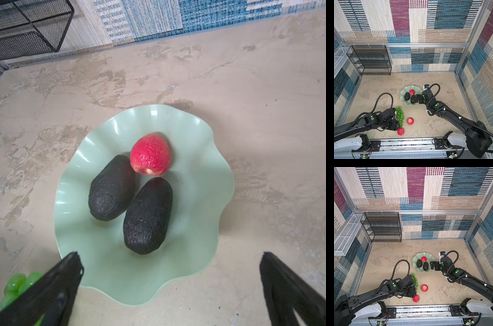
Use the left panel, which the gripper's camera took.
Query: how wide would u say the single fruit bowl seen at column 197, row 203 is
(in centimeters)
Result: roughly 21.4 cm
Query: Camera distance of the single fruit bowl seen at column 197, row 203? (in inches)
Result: roughly 9.5 in
